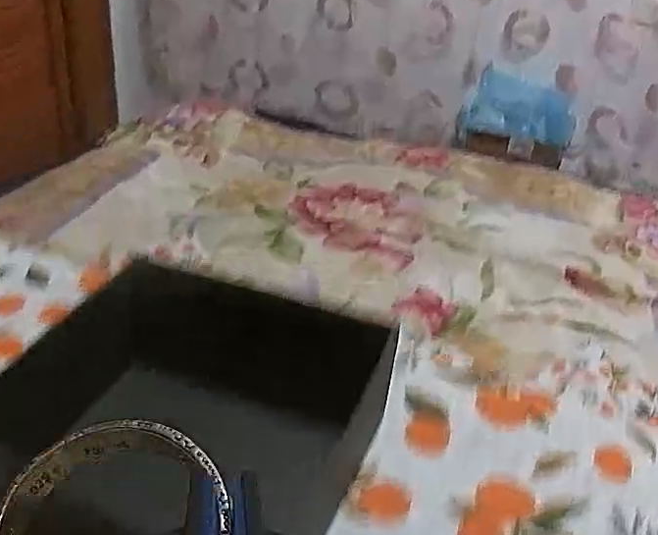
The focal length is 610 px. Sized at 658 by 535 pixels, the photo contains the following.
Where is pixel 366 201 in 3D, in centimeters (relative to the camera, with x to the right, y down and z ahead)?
(7.4, -12.8, 117.7)

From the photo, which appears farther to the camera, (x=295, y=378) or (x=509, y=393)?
(x=509, y=393)

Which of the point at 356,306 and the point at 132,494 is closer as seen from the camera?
the point at 132,494

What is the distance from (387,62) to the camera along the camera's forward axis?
199.7cm

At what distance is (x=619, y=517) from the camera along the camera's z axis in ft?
0.756

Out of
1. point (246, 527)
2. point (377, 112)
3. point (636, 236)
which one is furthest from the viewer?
point (377, 112)

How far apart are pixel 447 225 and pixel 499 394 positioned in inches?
33.15

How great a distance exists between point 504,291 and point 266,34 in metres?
1.504

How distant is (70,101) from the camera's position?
1.290 m

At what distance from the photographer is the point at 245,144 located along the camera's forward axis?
136.4 centimetres

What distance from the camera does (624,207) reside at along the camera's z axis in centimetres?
124.3

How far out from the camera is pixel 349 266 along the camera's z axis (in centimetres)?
94.6

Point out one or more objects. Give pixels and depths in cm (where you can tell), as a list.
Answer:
- box [188,377]: 28.5 cm
- silver bangle [71,465]

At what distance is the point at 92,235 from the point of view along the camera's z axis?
36.40 inches

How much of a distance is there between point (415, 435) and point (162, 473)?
11.4cm

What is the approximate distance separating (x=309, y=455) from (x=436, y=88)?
192.2 centimetres

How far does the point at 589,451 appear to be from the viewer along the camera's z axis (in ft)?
0.863

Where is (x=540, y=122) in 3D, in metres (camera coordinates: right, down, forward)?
(0.694, -0.476, 1.842)
